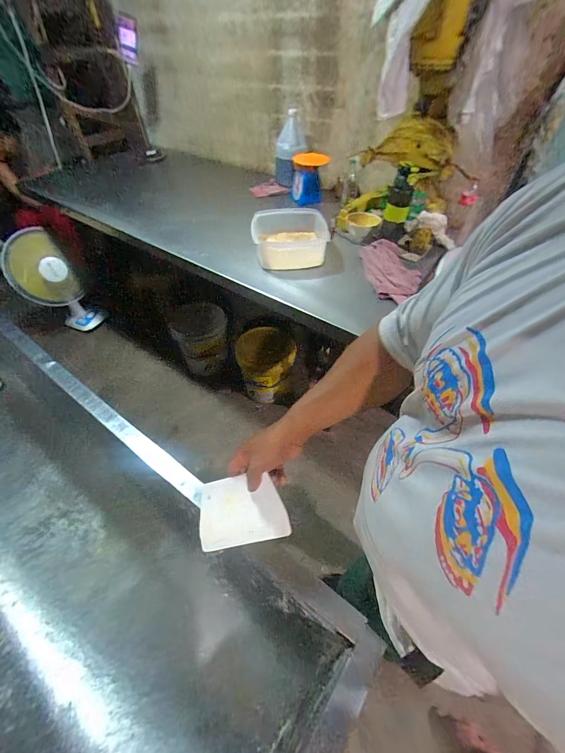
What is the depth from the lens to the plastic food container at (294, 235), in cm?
109.3
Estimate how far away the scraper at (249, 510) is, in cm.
50.0
